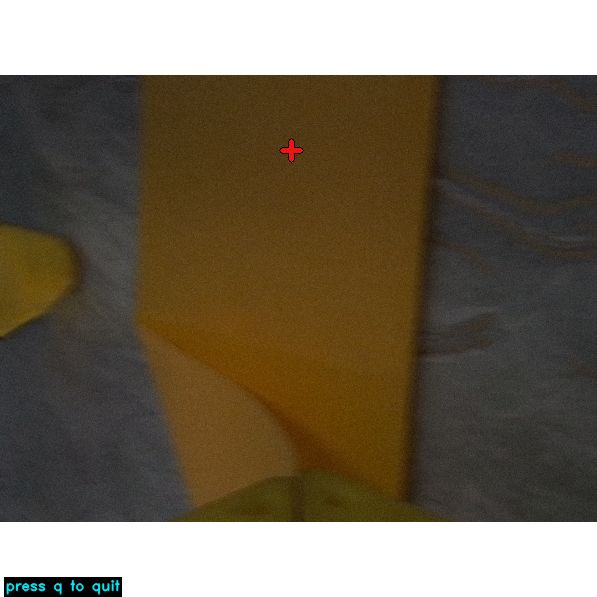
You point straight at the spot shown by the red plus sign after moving 0.0 in left and 1.8 in up.
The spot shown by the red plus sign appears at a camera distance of 4.9 in.
